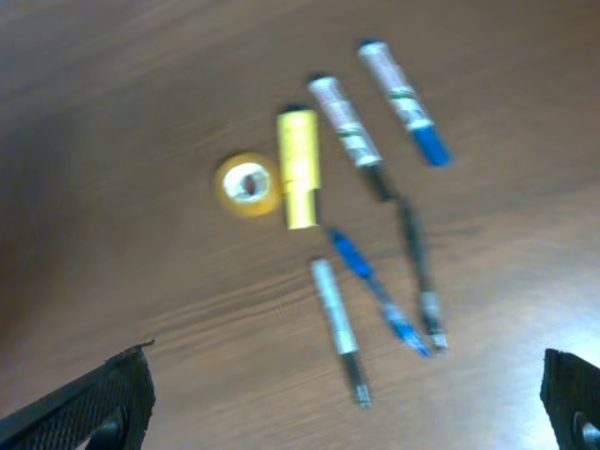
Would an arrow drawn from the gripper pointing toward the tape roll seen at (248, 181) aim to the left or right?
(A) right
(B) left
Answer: (B)
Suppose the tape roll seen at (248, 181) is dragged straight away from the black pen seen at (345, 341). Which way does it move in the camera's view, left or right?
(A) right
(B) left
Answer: (B)
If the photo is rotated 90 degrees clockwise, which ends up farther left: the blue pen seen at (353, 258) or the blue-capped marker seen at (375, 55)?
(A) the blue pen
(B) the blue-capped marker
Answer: (A)
